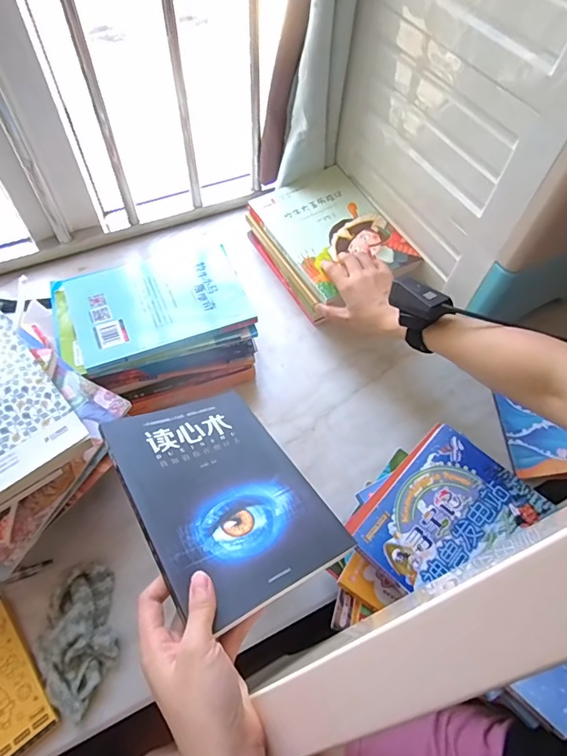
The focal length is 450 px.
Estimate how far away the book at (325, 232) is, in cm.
68.7
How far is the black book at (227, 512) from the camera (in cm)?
39.3
